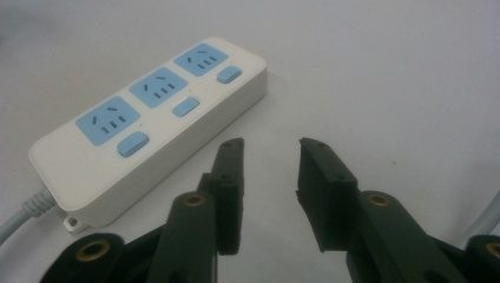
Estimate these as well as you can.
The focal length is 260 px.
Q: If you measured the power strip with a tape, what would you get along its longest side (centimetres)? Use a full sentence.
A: End to end, the power strip spans about 16.2 centimeters.
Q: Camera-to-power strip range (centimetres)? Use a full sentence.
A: The z-distance from the camera to the power strip is 15.7 centimeters.
